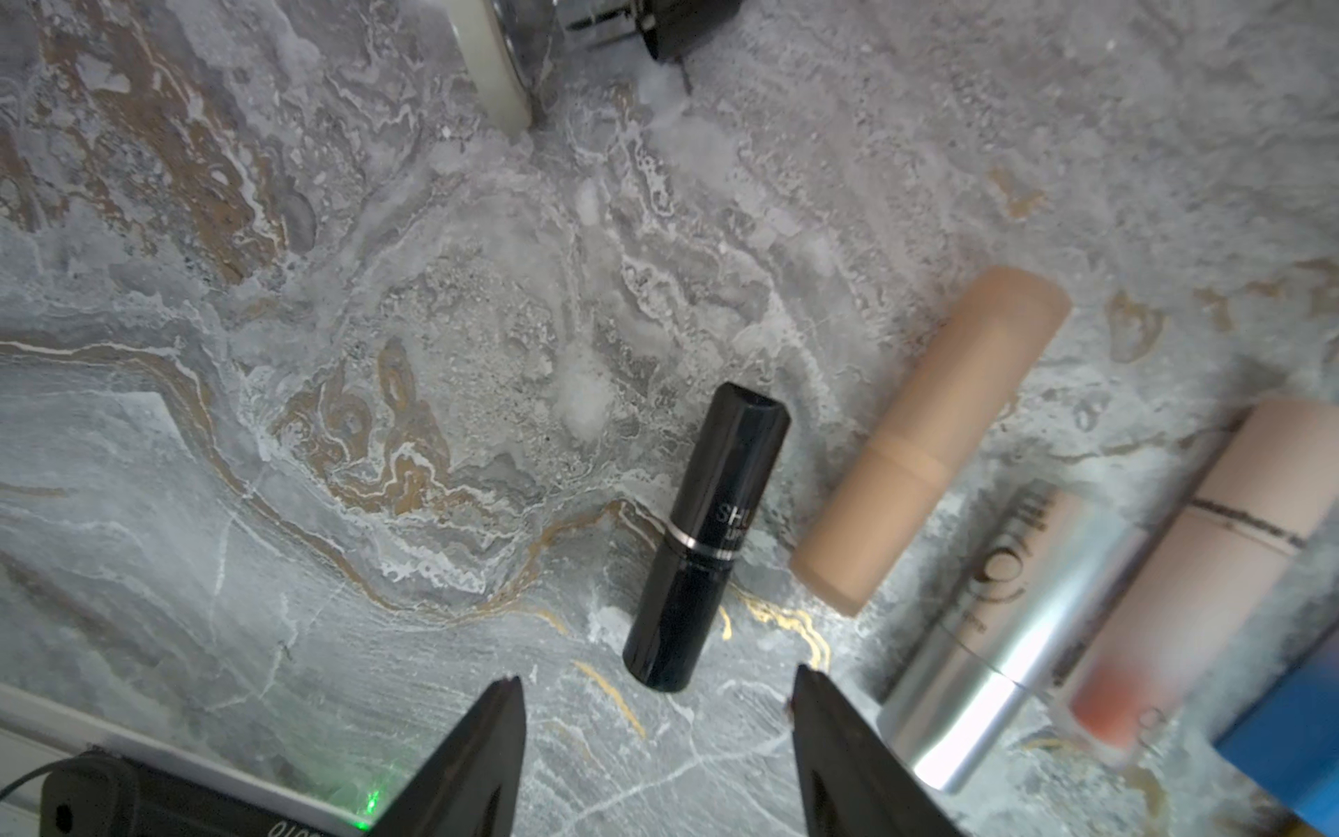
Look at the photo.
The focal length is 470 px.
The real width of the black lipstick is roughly 19 mm.
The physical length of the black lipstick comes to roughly 75 mm.
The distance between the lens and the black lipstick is 111 mm.
